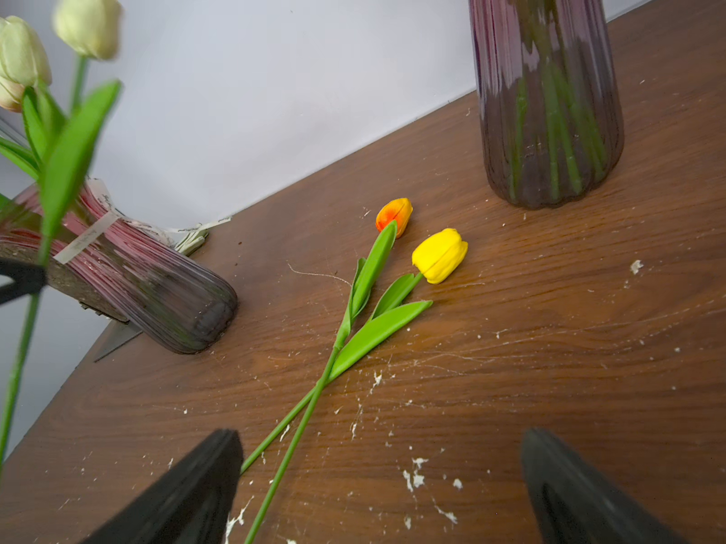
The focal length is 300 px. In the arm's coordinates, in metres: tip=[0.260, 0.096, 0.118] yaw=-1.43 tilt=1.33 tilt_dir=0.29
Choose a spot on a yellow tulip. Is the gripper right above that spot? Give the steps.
Yellow tulip: at (440, 254)
Spot straight below the gripper: (473, 520)
Error right in the picture ≈ 0.022 m, after correcting for the viewing angle (in raw pixels, the point is left of the landing spot)
Error up in the picture ≈ 0.155 m
Picture right, in the arm's axes = (cos(yaw), sin(yaw)) = (cos(-1.43), sin(-1.43)) = (0.140, -0.990)
Picture up, in the arm's axes = (-sin(yaw), cos(yaw)) = (0.990, 0.140)
Move = error right × picture right + error up × picture up = 0.022 × (0.140, -0.990) + 0.155 × (0.990, 0.140) = (0.157, 0.000) m
New position = tip + move = (0.260, 0.096) + (0.157, 0.000) = (0.417, 0.096) m
Distance to move = √(0.157² + 0.000²) = 0.157 m
Lined up (within 0.02 m)? 0.157 ≥ 0.02, so no
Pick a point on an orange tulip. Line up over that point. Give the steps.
Orange tulip: at (397, 210)
Spot straight below the gripper: (473, 520)
Error right in the picture ≈ -0.011 m
Error up in the picture ≈ 0.247 m
Picture right, in the arm's axes = (cos(yaw), sin(yaw)) = (cos(-1.43), sin(-1.43)) = (0.140, -0.990)
Picture up, in the arm's axes = (-sin(yaw), cos(yaw)) = (0.990, 0.140)
Move = error right × picture right + error up × picture up = -0.011 × (0.140, -0.990) + 0.247 × (0.990, 0.140) = (0.243, 0.045) m
New position = tip + move = (0.260, 0.096) + (0.243, 0.045) = (0.503, 0.141) m
Distance to move = √(0.243² + 0.045²) = 0.247 m
Lined up to begin with (within 0.02 m)? 0.247 ≥ 0.02, so no
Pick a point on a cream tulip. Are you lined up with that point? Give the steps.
Cream tulip: at (13, 46)
Spot straight below the gripper: (473, 520)
Error right in the picture ≈ -0.215 m
Error up in the picture ≈ 0.253 m
Picture right, in the arm's axes = (cos(yaw), sin(yaw)) = (cos(-1.43), sin(-1.43)) = (0.140, -0.990)
Picture up, in the arm's axes = (-sin(yaw), cos(yaw)) = (0.990, 0.140)
Move = error right × picture right + error up × picture up = -0.215 × (0.140, -0.990) + 0.253 × (0.990, 0.140) = (0.220, 0.248) m
New position = tip + move = (0.260, 0.096) + (0.220, 0.248) = (0.480, 0.344) m
Distance to move = √(0.220² + 0.248²) = 0.332 m
Lined up (within 0.02 m)? 0.332 ≥ 0.02, so no
